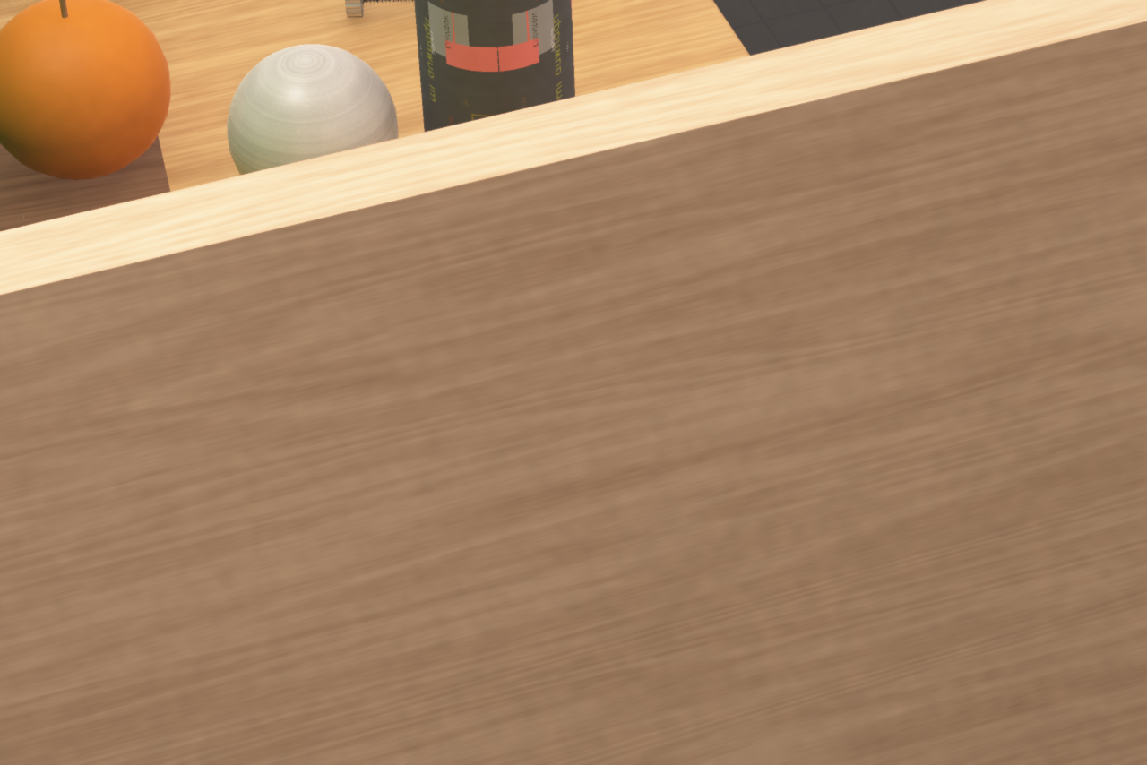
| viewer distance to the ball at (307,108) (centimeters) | 128 |
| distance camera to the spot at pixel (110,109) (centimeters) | 131 |
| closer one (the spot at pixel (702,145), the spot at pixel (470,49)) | spot at pixel (702,145) |
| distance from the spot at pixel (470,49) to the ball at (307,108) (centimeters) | 7 |
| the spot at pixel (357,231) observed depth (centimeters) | 70 |
